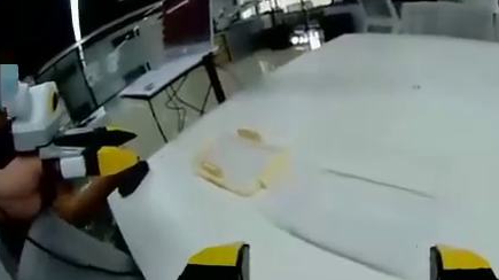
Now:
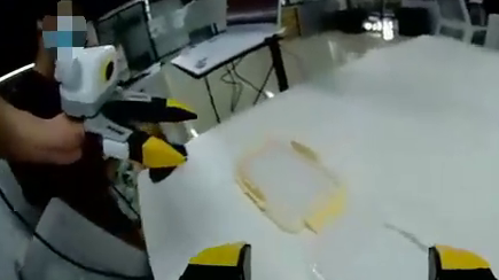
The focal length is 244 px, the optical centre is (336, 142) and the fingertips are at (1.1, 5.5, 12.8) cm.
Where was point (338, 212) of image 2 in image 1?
[285, 171]
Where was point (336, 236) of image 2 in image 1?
[286, 188]
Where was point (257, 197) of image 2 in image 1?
[216, 177]
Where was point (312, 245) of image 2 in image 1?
[267, 199]
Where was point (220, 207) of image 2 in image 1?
[186, 196]
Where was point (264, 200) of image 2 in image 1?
[222, 177]
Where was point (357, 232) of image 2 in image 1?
[303, 181]
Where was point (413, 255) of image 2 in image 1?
[356, 187]
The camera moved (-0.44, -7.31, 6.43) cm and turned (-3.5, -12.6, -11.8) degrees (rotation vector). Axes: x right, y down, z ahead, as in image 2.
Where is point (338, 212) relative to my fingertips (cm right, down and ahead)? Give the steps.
Match in image 1: (285, 171)
Lens distortion: small
With the camera's turn undone = (285, 171) rotated by (3.5, 12.6, 11.8) degrees = (336, 150)
Disparity in y = 150 - 212 = -62 px
Pixels from centre = 150 - 142 = 8 px
Depth = (focal length * move down - pixels from centre * move ahead) / disparity = (244 * (-7.31) - 8 * 6.43) / (-62) = (-1783.64 - 51.44) / (-62) = -1835.08 / (-62) = 29.6 cm
Right of the camera ~ 0.3 cm
Down from the camera ~ 8.8 cm
From the fingertips = (right, down, depth) - fingertips = (0.3, 8.8, 29.6) - (1.1, 5.5, 12.8) = (-0.8, 3.3, 16.8) cm
Between the fingers? no
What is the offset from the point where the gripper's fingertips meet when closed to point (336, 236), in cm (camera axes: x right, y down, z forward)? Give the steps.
Match in image 1: (286, 188)
Lens distortion: too large to triangulate
Estimated depth ~ 26.6 cm
Right of the camera ~ 0.0 cm
Down from the camera ~ 10.9 cm
From the fingertips = (right, down, depth) - fingertips = (0.0, 10.9, 26.6) - (1.1, 5.5, 12.8) = (-1.1, 5.4, 13.8) cm
Between the fingers? no
